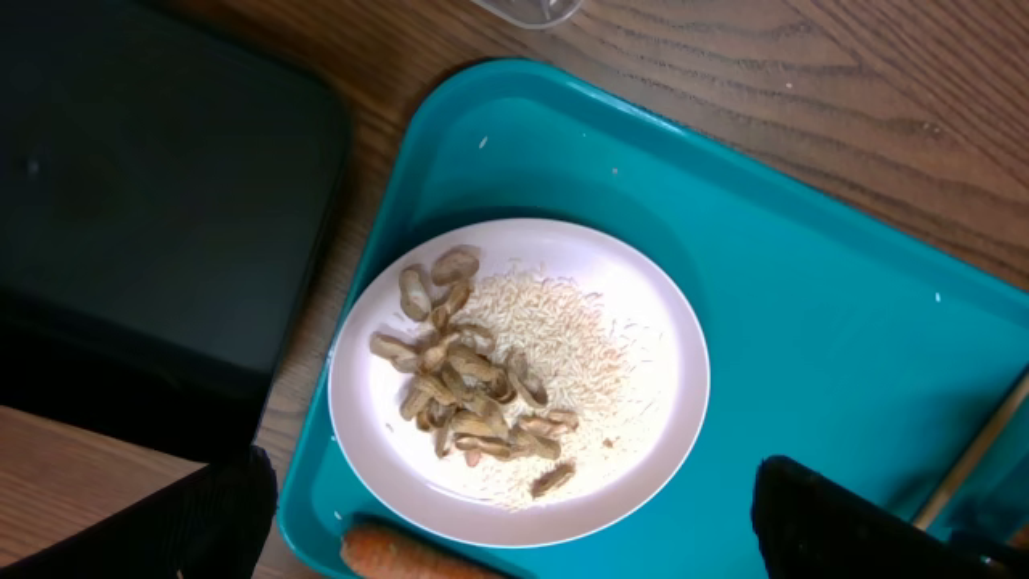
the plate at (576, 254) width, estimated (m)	0.184
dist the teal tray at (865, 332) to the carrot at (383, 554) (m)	0.290
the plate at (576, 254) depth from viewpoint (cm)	24.7
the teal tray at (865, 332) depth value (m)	0.274
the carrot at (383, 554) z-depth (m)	0.293
